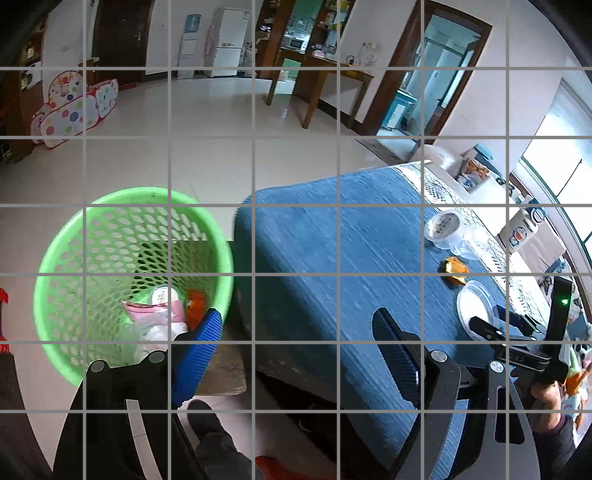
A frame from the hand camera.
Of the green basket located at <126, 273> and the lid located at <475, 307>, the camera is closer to the lid.
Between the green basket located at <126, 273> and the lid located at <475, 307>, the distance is 576 millimetres.
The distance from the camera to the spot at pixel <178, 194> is 271 millimetres.
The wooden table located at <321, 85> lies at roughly 1728 millimetres from the camera.
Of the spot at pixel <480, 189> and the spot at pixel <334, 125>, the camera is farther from the spot at pixel <334, 125>.
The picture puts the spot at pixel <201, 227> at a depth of 266 millimetres.
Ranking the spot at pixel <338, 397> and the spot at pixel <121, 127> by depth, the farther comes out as the spot at pixel <121, 127>.
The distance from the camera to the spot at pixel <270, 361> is 452 millimetres.
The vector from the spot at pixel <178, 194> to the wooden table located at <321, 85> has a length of 2125 millimetres.
